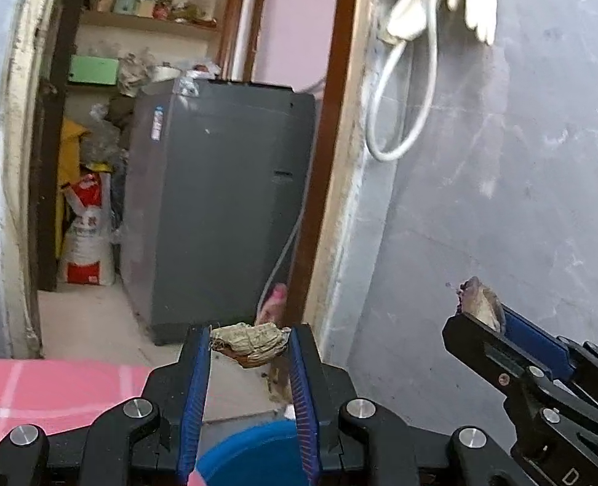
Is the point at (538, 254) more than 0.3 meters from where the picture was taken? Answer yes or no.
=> Yes
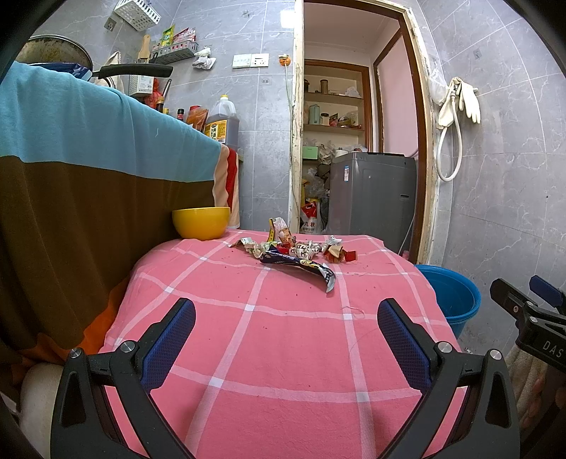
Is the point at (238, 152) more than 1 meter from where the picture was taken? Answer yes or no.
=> No
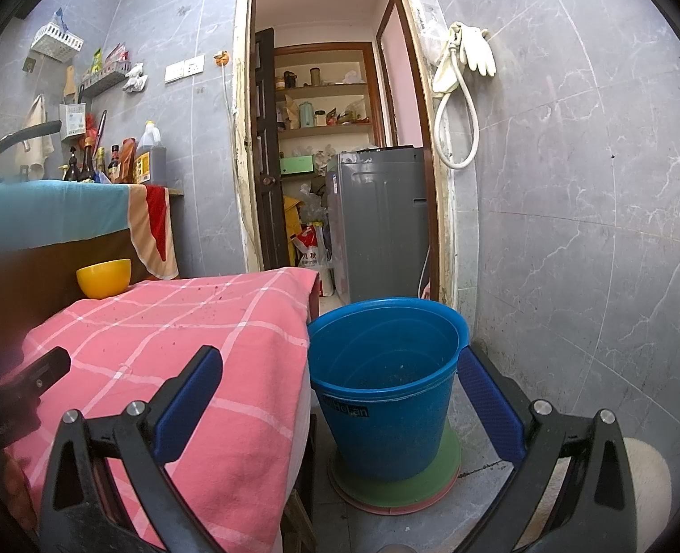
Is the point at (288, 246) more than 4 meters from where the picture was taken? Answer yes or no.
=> No
